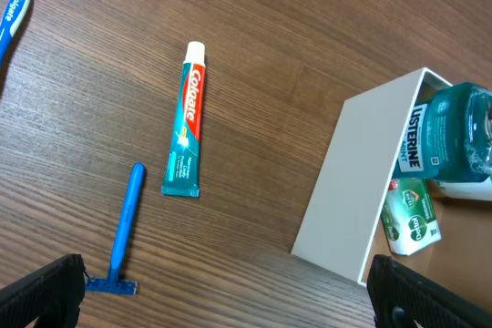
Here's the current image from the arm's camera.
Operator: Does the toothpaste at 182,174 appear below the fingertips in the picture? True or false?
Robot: false
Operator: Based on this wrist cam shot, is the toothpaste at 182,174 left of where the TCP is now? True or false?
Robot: true
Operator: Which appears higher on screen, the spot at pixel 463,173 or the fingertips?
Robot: the spot at pixel 463,173
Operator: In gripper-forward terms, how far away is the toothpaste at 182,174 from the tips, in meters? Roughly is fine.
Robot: 0.17
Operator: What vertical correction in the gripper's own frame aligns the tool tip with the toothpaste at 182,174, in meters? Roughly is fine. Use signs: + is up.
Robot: -0.05
